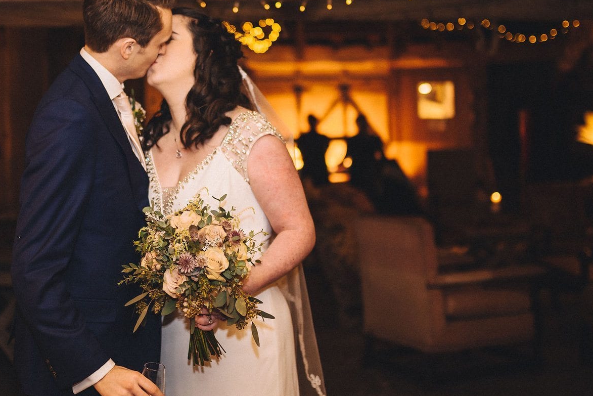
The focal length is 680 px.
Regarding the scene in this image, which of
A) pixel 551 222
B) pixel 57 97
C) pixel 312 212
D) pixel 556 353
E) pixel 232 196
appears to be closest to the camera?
pixel 57 97

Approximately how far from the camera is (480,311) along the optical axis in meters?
4.47

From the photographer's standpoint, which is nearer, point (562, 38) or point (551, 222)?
point (551, 222)

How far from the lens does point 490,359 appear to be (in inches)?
199

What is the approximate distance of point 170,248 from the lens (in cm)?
176

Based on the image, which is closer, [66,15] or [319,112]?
[66,15]

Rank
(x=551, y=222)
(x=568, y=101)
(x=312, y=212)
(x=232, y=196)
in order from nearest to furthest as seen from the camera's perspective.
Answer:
(x=232, y=196)
(x=312, y=212)
(x=551, y=222)
(x=568, y=101)

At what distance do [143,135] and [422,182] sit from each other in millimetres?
9228

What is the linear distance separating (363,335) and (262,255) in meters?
3.06

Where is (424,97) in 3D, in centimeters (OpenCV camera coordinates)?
(206, -164, 1130)

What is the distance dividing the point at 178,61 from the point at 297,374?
1129 mm

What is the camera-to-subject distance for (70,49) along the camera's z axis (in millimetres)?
9056

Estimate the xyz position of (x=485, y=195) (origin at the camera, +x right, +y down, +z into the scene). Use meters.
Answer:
(2.37, -0.04, 9.00)

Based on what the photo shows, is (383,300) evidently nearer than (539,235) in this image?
Yes

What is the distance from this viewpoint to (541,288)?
6.31 metres

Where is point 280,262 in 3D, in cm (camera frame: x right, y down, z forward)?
(-5, 19, 206)

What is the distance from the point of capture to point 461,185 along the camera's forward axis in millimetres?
7562

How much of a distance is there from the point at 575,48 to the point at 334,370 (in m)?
6.49

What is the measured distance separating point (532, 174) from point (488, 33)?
230 cm

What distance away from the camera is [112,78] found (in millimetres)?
1869

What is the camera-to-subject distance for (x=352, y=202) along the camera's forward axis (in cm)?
640

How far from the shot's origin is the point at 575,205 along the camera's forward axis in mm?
8064

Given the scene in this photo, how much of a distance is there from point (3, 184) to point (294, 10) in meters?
4.23
